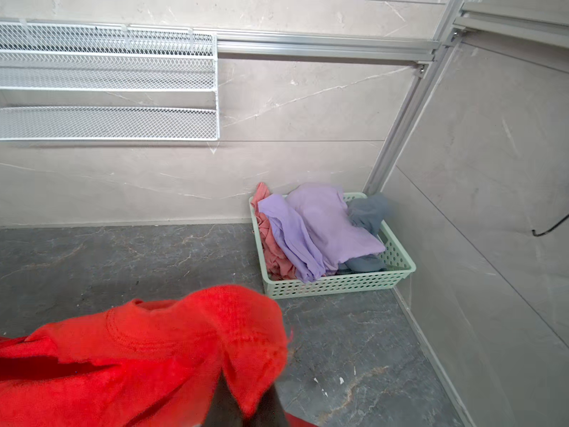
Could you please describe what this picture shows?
A gripper holds a piece of bright red fabric above a grey marbled floor, with a basket of folded or crumpled cloth items near the wall and a white mesh rack to the left.
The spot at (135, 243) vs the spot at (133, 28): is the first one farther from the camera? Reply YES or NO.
YES
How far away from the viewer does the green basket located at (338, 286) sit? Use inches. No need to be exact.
22
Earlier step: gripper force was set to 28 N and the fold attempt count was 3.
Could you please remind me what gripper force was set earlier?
28 N
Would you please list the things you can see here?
Red fabric, gripper, basket, cloth items, mesh rack, metal rails, dark cable
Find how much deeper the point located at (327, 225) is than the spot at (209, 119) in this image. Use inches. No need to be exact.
6
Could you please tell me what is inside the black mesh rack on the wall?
The mesh rack is actually white, and it looks empty.
